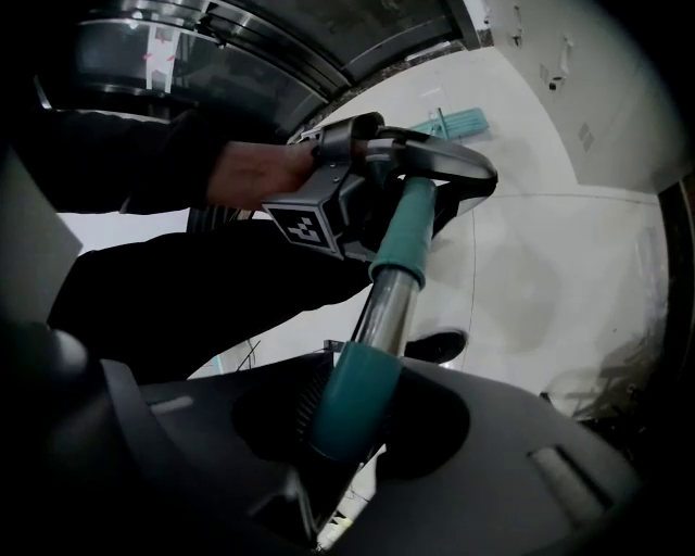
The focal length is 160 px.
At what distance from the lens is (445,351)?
43.9 cm
